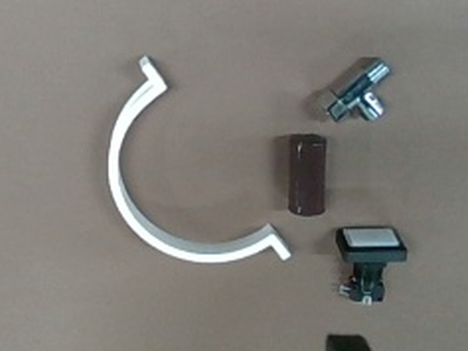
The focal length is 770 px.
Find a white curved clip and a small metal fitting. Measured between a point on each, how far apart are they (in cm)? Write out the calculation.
White curved clip: pixel (261, 239), depth: about 62.0 cm
Small metal fitting: pixel (352, 95), depth: about 59.4 cm
Difference in the image plane: about 13.5 cm
Depth difference = 62.0 - 59.4 = 2.6 cm
Straight-line distance = sqrt(difference in the image plane^2 + depth difference^2) = sqrt(13.5^2 + 2.6^2) = 13.7 cm
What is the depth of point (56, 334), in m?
0.66
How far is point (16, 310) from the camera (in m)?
0.65
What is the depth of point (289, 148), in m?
0.61
